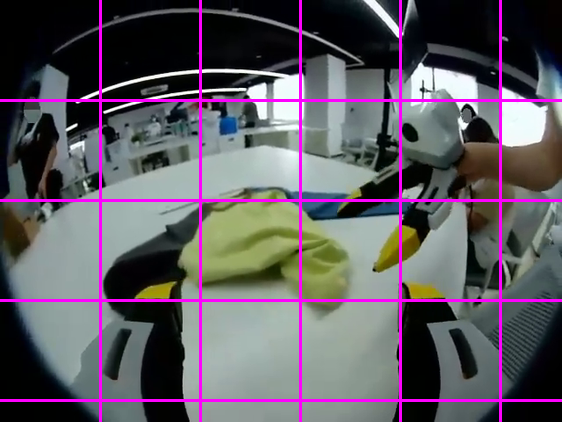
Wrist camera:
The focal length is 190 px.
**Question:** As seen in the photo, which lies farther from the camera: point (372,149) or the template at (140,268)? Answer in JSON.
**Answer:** {"result": "point (372,149)"}

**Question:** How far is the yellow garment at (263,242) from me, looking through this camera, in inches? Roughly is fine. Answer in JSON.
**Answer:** {"result_in": 10}

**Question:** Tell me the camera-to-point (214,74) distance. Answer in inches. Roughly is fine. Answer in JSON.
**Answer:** {"result_in": 167}

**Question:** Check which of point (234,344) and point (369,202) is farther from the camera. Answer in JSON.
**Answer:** {"result": "point (369,202)"}

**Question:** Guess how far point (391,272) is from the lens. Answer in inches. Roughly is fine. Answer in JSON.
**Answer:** {"result_in": 9}

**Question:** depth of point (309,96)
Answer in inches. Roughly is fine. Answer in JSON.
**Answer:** {"result_in": 152}

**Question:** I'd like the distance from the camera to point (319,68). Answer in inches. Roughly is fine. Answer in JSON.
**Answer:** {"result_in": 132}

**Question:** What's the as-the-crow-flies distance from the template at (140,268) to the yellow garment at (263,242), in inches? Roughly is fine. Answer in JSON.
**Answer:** {"result_in": 7}

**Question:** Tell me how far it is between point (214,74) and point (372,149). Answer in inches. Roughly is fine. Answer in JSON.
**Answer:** {"result_in": 200}

